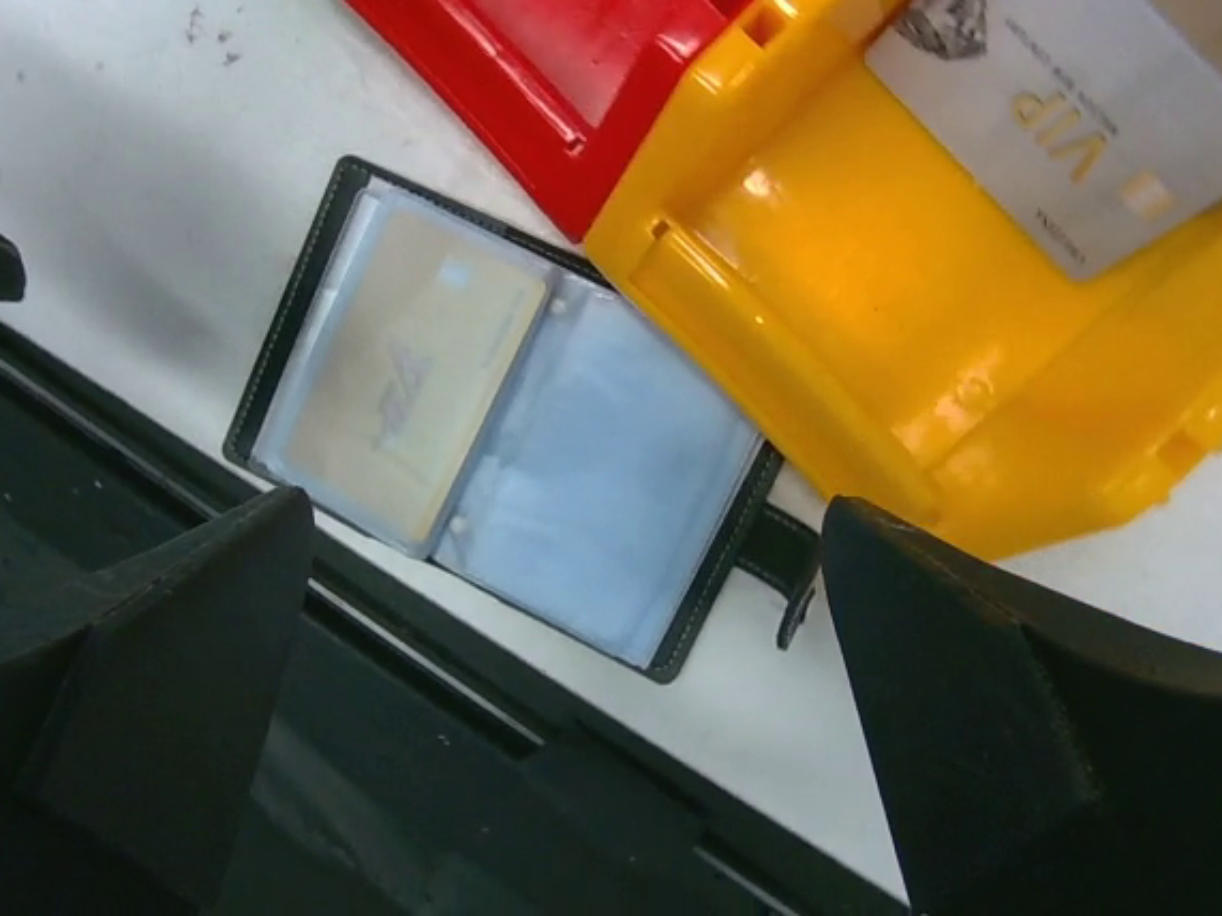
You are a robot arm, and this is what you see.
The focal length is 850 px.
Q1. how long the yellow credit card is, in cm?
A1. About 8.8 cm

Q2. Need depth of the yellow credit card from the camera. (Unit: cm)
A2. About 24.7 cm

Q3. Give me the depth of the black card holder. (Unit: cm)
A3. About 23.9 cm

